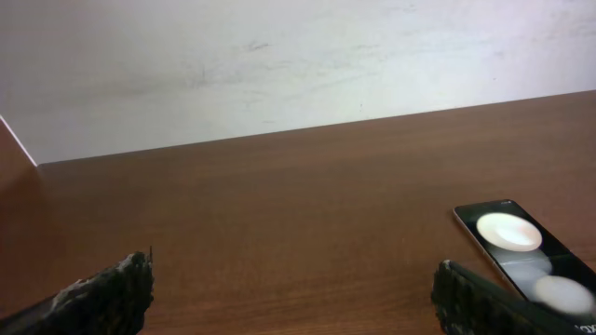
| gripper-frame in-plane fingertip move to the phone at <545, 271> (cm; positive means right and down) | [22.6, 13.3] |
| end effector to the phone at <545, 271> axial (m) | 0.134 |
